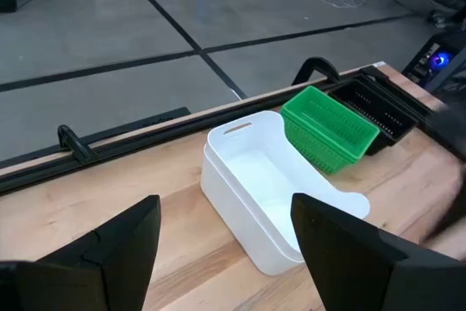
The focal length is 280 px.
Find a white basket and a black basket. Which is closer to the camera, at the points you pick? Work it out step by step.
White basket: at (258, 171), depth ≈ 47.8 cm
Black basket: at (354, 94), depth ≈ 63.1 cm
Depths: 47.8 < 63.1
Answer: white basket
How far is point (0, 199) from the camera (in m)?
0.368
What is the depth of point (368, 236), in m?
0.069
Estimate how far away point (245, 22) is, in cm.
271.9
